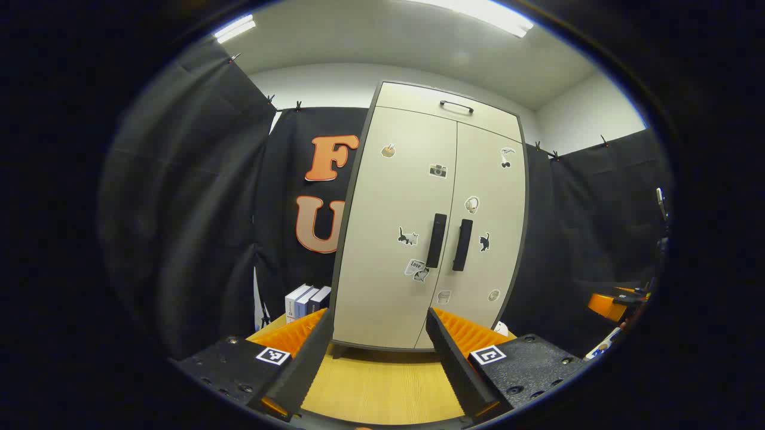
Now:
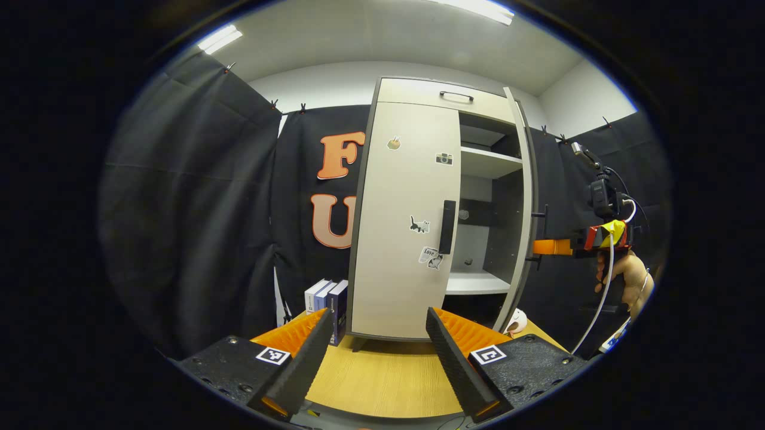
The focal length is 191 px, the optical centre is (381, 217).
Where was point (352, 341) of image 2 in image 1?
[332, 348]
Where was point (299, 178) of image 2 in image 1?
[286, 178]
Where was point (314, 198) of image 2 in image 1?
[300, 200]
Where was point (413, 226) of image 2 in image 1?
[402, 237]
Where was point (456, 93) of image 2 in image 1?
[456, 103]
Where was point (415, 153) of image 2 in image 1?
[409, 162]
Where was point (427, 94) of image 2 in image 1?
[427, 102]
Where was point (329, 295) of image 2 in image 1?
[310, 301]
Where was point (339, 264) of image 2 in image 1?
[321, 270]
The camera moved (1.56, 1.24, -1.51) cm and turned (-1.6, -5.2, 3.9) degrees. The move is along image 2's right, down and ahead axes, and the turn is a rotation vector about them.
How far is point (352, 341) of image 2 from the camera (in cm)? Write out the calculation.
In image 1: (332, 348)
Lens distortion: too large to triangulate
Depth by eye: about 61.6 cm
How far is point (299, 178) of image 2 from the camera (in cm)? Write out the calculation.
In image 1: (286, 178)
Lens distortion: too large to triangulate
Depth by eye: about 113.4 cm
